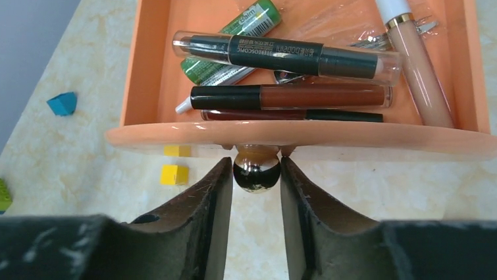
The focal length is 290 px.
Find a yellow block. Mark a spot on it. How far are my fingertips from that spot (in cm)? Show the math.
Where the fingertips would meet: at (256, 163), depth ≈ 14.9 cm
Yellow block: at (174, 172), depth ≈ 36.1 cm
Ahead = object depth − fingertip depth = 36.1 − 14.9 = 21.2 cm
Right of the fingertips ≈ -11.0 cm
Down from the fingertips ≈ 4.2 cm
Straight-line distance = √(ahead² + right² + down²) = √(21.2² + (-11.0)² + 4.2²) = 24.3 cm
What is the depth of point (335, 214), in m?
0.08
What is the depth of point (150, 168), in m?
0.41
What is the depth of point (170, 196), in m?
0.38
